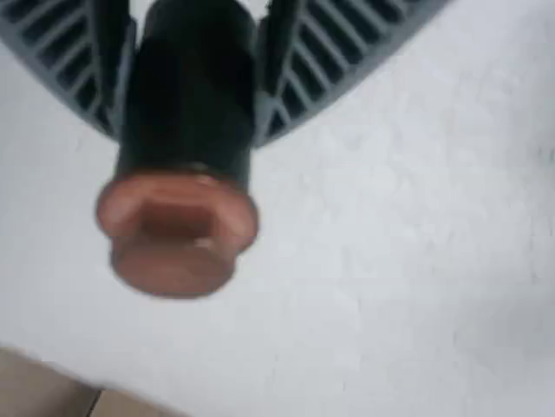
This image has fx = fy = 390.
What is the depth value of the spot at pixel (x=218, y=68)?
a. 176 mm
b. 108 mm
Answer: b
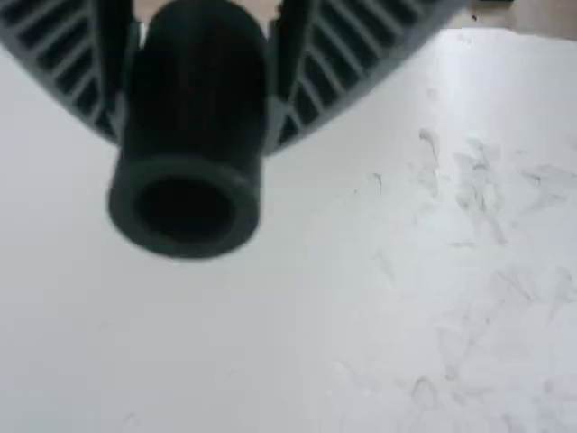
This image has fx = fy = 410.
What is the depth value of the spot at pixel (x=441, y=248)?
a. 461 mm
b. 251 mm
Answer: b
